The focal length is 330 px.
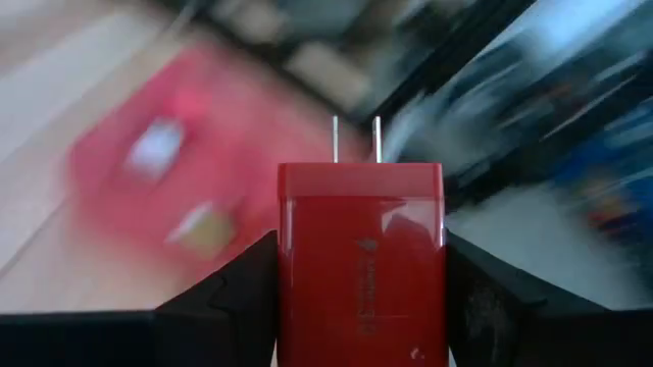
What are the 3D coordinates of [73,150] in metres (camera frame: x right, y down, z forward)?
(-0.191, -0.027, 0.245)

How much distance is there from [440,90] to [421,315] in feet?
1.418

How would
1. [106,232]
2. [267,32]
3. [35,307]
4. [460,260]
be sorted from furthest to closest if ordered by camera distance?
[267,32] → [106,232] → [35,307] → [460,260]

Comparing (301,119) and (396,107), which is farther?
(396,107)

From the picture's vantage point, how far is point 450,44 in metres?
0.424

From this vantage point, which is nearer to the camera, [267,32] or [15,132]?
[15,132]

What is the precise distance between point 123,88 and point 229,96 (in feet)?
0.346

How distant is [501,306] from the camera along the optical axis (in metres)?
0.066

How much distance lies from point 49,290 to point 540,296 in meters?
0.246

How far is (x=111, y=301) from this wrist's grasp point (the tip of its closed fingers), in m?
0.185

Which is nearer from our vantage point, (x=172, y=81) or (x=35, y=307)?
(x=35, y=307)

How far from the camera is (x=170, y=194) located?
270 millimetres

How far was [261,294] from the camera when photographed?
0.246ft

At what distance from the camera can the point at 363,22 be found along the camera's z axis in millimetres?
435

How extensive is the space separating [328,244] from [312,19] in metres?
0.440

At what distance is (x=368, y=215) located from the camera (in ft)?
0.275

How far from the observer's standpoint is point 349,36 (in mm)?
451

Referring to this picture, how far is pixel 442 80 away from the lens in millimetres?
450

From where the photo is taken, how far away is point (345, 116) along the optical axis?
0.491 metres

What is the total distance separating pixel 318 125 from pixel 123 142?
23.0cm

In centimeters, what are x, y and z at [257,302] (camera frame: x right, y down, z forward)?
(-1.6, 2.5, 7.2)

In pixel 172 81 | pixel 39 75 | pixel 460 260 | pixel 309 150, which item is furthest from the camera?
pixel 309 150

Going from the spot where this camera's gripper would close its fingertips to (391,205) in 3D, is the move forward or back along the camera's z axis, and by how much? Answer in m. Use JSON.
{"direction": "back", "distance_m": 0.025}

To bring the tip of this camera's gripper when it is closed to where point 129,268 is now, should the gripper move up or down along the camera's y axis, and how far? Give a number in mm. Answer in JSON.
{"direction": "down", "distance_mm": 37}

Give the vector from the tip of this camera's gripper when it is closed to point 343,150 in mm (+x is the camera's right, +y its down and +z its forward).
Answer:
(7, -61, 277)

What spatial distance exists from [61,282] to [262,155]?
7.95 inches

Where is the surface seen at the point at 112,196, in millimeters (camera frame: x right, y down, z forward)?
(-159, 7, 242)
